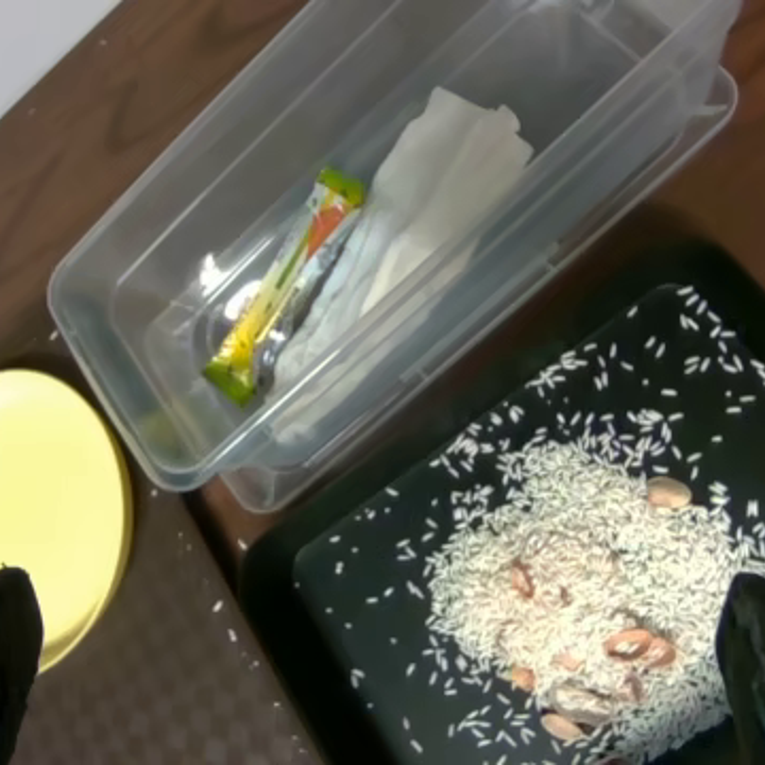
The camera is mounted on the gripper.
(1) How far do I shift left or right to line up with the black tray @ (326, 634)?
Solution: 0.9 in to the left
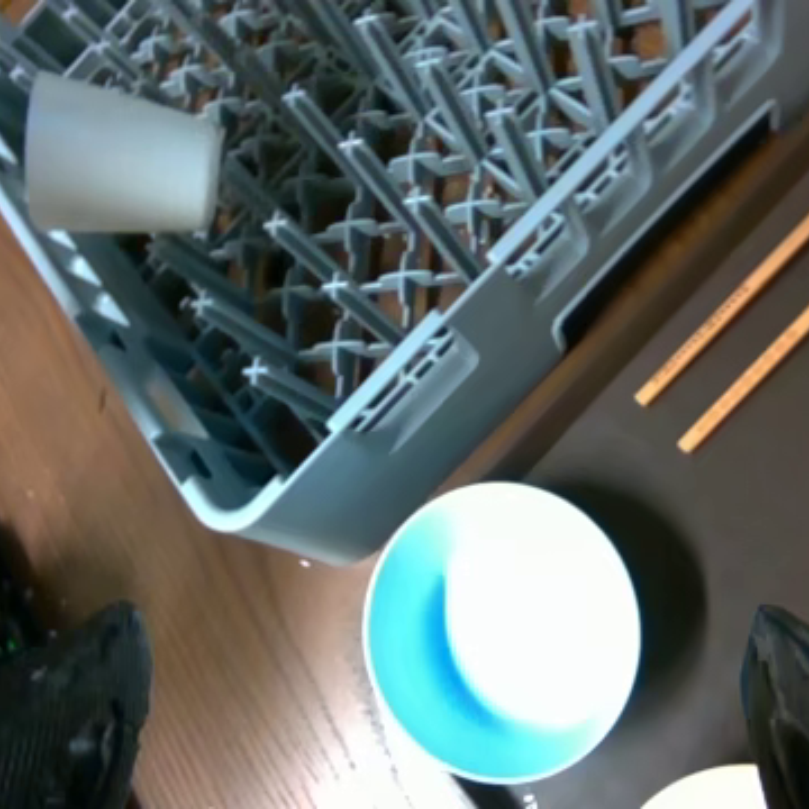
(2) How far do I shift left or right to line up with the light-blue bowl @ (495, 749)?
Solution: 0.9 in to the right
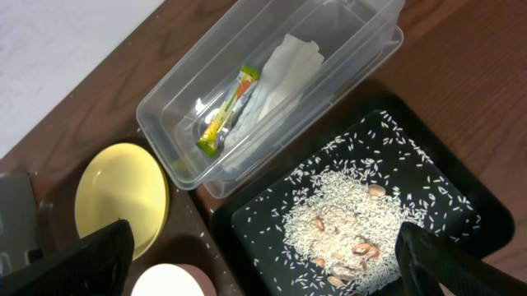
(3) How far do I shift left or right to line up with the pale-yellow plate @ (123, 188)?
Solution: 8.9 in to the left
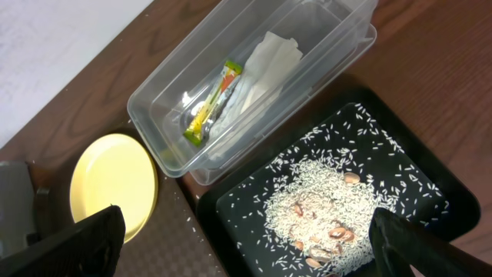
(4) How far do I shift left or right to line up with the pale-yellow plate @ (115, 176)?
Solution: 8.9 in to the left
